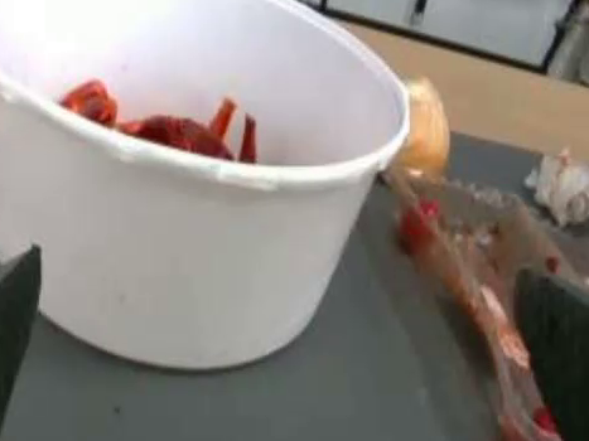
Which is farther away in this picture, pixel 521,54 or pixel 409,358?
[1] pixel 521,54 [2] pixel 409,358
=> [1]
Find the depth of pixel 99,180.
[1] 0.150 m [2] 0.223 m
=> [2]
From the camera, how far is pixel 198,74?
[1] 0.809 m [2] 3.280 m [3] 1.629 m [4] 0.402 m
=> [4]
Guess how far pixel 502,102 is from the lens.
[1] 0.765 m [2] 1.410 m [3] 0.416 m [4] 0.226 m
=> [1]
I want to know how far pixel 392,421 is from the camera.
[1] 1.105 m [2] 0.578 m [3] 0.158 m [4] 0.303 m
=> [4]
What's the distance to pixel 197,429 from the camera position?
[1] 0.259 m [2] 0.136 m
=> [1]
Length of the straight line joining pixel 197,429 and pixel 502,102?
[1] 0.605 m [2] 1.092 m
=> [1]
